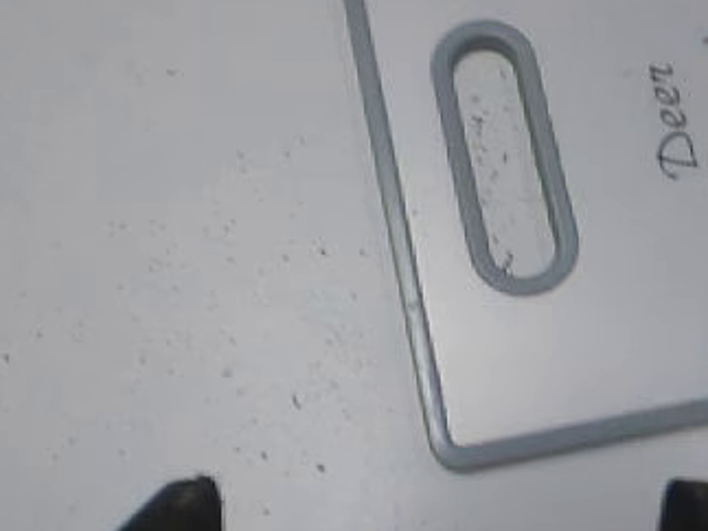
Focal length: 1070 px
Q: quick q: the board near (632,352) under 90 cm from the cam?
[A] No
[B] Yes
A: B
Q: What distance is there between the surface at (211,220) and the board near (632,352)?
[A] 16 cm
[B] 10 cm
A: A
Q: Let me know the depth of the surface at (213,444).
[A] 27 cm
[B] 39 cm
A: B
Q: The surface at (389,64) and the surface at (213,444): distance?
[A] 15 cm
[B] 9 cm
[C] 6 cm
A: A
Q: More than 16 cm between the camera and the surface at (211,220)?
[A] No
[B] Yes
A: B
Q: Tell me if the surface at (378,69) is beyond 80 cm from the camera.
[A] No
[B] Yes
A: A
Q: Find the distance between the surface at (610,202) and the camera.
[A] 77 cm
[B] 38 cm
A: B
